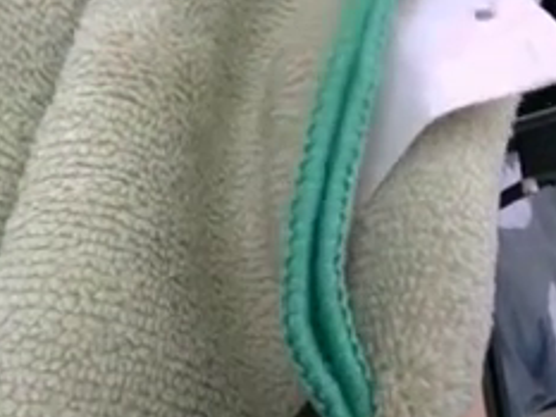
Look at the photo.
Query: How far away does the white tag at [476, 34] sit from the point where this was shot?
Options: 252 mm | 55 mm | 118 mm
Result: 118 mm
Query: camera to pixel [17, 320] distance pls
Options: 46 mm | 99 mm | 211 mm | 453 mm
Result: 99 mm
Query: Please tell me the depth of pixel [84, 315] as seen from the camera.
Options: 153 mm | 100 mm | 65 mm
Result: 100 mm
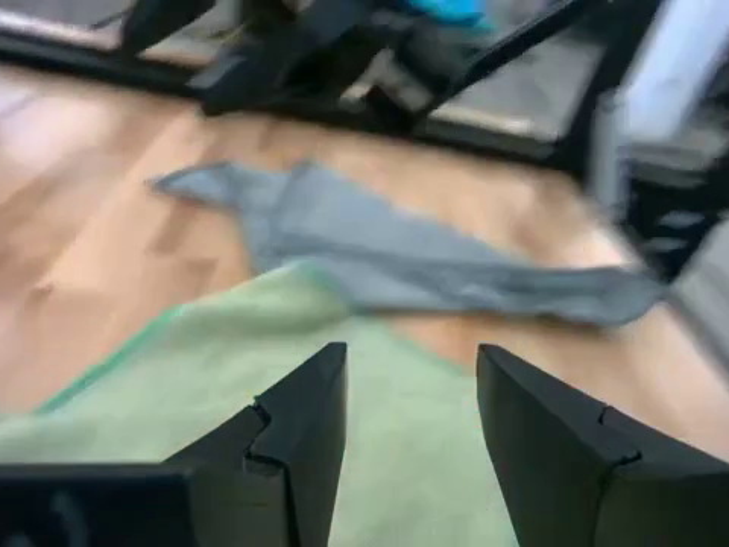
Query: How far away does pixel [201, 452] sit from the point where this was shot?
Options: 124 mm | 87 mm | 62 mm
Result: 62 mm
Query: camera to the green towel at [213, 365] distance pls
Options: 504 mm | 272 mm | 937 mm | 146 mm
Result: 272 mm
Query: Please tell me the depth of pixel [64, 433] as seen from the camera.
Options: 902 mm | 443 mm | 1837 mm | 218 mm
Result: 218 mm
